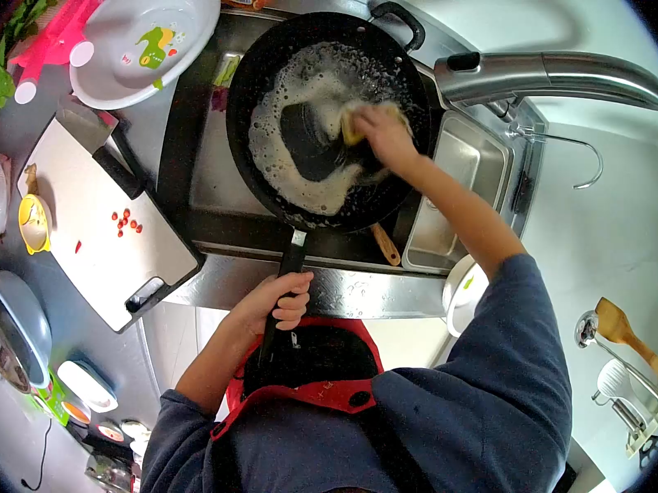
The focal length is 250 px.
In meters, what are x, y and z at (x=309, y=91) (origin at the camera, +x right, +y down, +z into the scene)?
(-0.031, -0.264, 0.374)

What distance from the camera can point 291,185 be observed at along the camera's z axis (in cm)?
40.7

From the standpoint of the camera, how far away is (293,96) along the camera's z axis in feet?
1.20

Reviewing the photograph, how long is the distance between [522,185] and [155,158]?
803mm

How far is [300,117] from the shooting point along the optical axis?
388 mm

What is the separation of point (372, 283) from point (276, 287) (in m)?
0.23

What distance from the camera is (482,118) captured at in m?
0.45

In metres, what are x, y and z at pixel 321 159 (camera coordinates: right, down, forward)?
(-0.013, -0.154, 0.430)

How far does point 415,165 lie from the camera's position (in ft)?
1.22

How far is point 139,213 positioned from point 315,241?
0.907ft

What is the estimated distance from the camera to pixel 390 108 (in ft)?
1.37

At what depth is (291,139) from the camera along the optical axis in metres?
0.40

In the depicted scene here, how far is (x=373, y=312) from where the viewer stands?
1.692 feet

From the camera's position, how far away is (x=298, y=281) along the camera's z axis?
33.1 centimetres

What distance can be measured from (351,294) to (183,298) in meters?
0.35

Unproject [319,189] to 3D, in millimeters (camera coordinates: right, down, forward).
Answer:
(-17, -98, 430)
